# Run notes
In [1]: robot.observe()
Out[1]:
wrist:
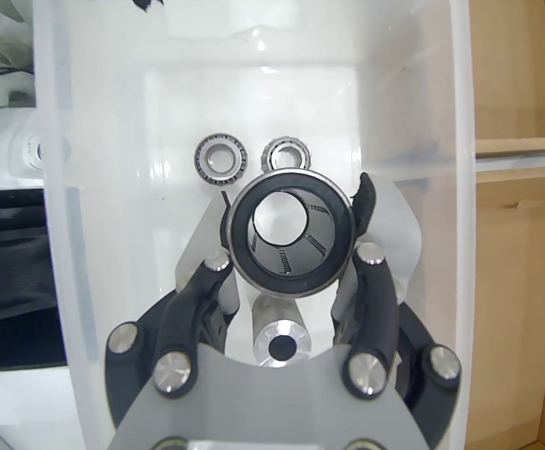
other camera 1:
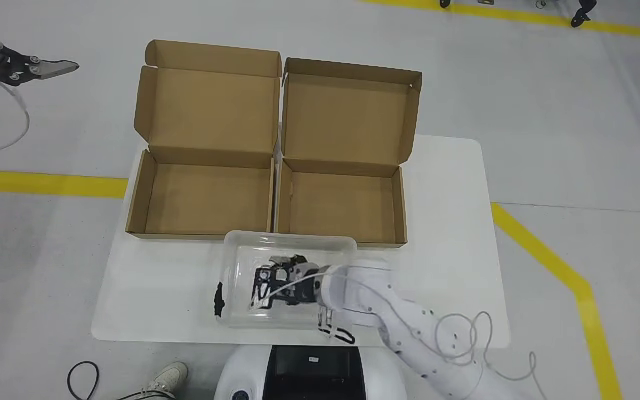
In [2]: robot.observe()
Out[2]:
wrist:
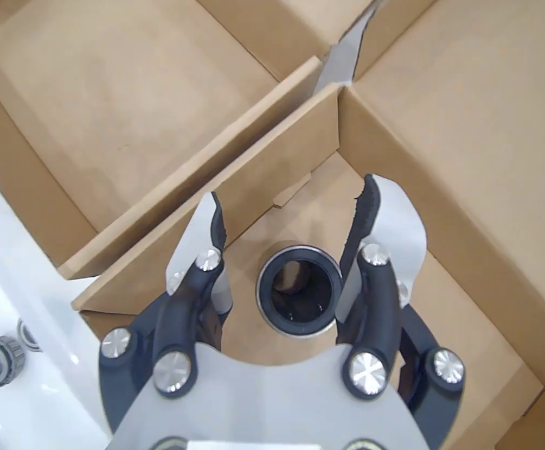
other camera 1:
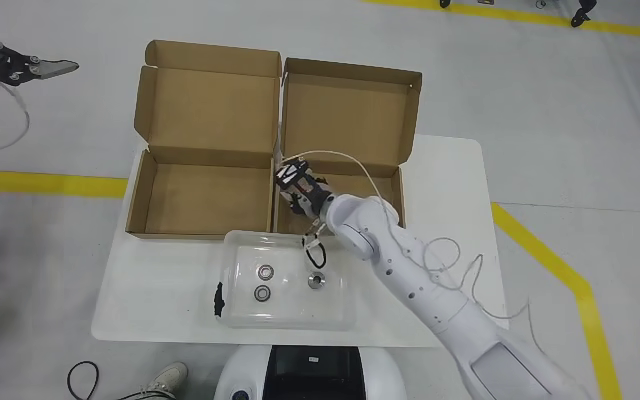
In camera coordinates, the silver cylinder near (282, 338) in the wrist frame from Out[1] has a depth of 17.3 centimeters.
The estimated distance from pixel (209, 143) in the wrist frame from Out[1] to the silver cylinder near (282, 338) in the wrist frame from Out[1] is 14.1 centimeters.
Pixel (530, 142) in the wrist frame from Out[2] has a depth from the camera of 12.4 centimeters.
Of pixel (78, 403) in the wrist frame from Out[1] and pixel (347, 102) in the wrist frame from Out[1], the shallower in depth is pixel (78, 403) in the wrist frame from Out[1].
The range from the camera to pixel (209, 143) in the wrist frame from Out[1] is 18.2 centimeters.
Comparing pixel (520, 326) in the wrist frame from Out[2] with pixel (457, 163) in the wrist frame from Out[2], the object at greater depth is pixel (520, 326) in the wrist frame from Out[2].
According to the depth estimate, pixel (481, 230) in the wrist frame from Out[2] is 15.0 centimeters from the camera.
